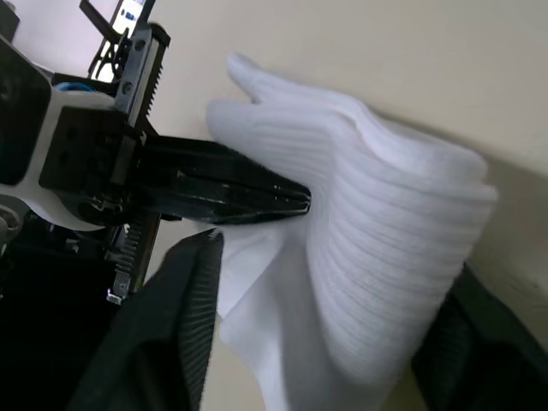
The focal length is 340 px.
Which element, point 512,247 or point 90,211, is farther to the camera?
point 90,211

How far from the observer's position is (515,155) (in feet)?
0.27

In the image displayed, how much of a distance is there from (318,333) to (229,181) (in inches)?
2.81

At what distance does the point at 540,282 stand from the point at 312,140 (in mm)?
64

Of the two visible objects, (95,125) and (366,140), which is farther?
(95,125)

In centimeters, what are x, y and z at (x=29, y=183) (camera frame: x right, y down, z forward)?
(-8.9, -0.8, 12.1)

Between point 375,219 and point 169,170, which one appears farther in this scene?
point 169,170

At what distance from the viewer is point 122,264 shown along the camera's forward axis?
15.3 centimetres

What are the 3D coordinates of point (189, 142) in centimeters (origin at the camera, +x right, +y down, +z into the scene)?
(-3.5, -2.7, 14.2)

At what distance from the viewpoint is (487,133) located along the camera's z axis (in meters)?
0.09

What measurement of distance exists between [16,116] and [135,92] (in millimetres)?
44

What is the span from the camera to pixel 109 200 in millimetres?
131

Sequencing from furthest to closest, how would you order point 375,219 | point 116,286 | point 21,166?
1. point 116,286
2. point 21,166
3. point 375,219

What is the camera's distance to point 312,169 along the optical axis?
0.345ft

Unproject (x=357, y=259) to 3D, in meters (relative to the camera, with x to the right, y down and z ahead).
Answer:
(0.016, 0.010, 0.065)

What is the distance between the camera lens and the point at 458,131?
9.3 cm

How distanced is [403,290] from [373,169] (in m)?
0.02

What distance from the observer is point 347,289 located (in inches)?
2.65

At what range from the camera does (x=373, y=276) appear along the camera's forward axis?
0.06 metres

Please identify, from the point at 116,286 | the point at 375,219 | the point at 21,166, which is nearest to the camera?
the point at 375,219

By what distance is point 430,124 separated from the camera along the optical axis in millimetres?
99

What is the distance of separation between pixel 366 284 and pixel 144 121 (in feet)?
0.40

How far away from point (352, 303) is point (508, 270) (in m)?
0.04
